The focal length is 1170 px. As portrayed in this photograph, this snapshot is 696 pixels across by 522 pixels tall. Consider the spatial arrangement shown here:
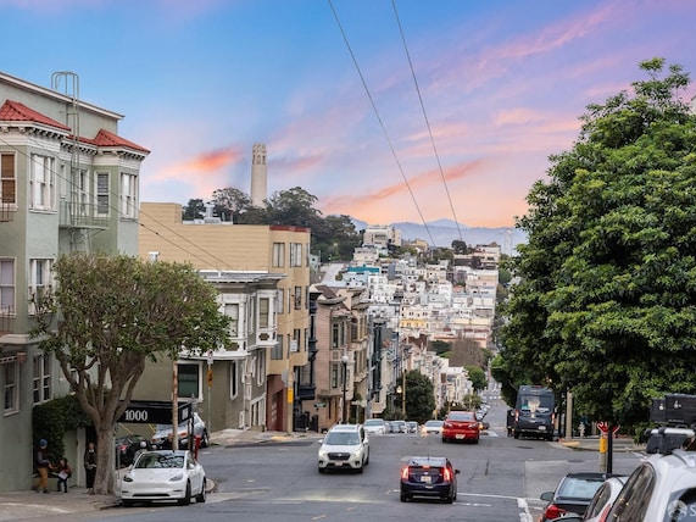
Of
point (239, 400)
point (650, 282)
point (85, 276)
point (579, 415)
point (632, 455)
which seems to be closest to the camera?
point (650, 282)

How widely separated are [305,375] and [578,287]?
5599 cm

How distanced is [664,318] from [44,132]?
19.6 meters

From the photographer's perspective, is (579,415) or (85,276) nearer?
(579,415)

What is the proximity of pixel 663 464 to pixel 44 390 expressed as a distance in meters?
32.4

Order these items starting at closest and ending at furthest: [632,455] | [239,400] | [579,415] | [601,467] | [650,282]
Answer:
[650,282]
[579,415]
[601,467]
[632,455]
[239,400]

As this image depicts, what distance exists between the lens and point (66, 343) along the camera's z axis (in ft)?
109

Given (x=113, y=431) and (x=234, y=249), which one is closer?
(x=113, y=431)

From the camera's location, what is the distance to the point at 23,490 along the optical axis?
112ft

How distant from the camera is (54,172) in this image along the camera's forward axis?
35026 millimetres

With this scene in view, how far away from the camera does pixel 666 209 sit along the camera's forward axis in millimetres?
22020

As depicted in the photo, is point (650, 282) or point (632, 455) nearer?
point (650, 282)

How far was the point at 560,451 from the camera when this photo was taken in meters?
53.8

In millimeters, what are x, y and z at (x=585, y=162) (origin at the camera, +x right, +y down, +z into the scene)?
(5692, -2350, 28008)

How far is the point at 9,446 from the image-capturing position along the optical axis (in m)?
33.3

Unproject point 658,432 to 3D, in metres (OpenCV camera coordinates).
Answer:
(1.95, 1.07, 7.33)

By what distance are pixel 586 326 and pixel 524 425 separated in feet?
133

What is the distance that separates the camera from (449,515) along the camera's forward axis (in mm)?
30397

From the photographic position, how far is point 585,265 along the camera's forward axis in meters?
23.8

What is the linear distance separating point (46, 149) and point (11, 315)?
5031mm

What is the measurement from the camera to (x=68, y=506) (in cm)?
3042

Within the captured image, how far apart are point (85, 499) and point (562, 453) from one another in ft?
87.8

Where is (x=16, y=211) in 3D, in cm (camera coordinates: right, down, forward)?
(-934, -139, 3313)
